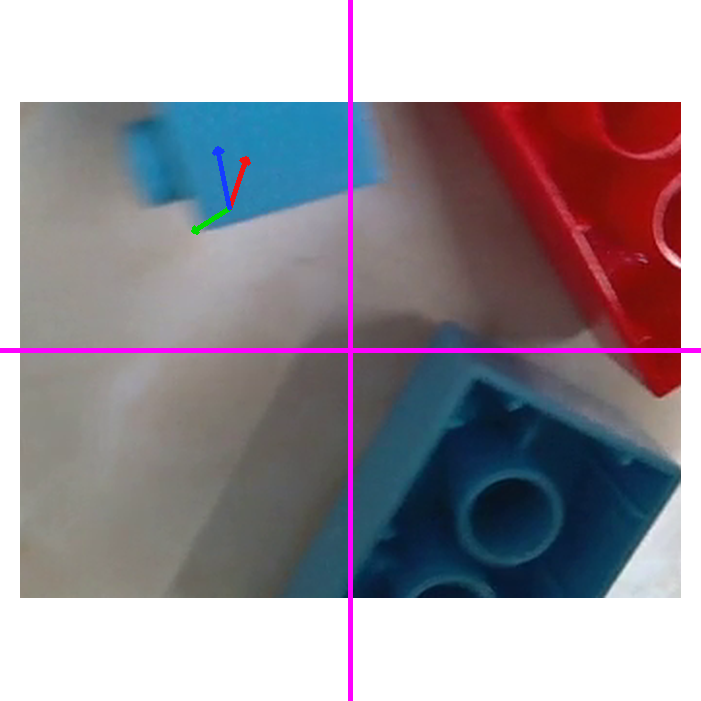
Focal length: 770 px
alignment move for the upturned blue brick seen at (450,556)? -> Move 8 mm right and 6 mm down.
